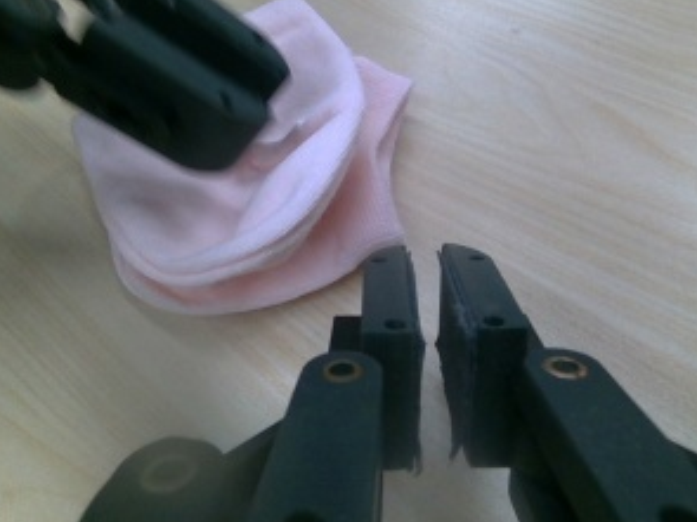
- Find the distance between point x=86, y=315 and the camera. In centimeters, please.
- Point x=86, y=315 sits about 14.2 cm away.
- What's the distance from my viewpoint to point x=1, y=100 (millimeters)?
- The depth is 203 mm.
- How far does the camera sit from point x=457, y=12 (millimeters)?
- I'd estimate 199 mm.
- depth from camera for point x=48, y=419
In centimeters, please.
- Point x=48, y=419 sits about 12.6 cm away.
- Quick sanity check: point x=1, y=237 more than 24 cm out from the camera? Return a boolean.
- False
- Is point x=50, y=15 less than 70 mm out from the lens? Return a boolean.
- False
